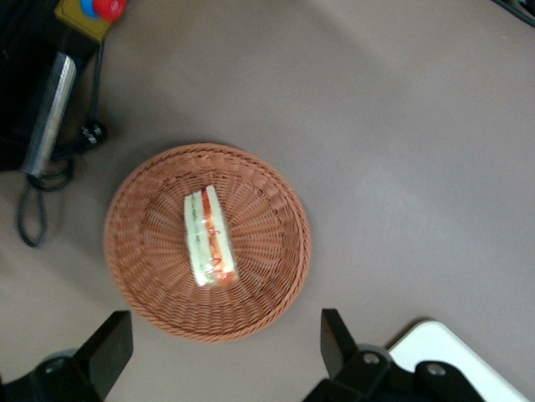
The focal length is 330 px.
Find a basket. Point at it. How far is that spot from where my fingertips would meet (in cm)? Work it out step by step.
Where the fingertips would meet: pixel (245, 309), depth: about 16.3 cm
Basket: pixel (145, 249), depth: about 50.3 cm
Forward = object depth - fingertip depth = 50.3 - 16.3 = 34.0 cm
Right of the fingertips: about -18.1 cm
Down from the fingertips: about 1.6 cm
Distance = sqrt(forward^2 + right^2 + down^2) = sqrt(34.0^2 + (-18.1)^2 + 1.6^2) = 38.6 cm
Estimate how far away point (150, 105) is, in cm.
48.2
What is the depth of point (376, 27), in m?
0.461
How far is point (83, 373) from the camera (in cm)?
10.5
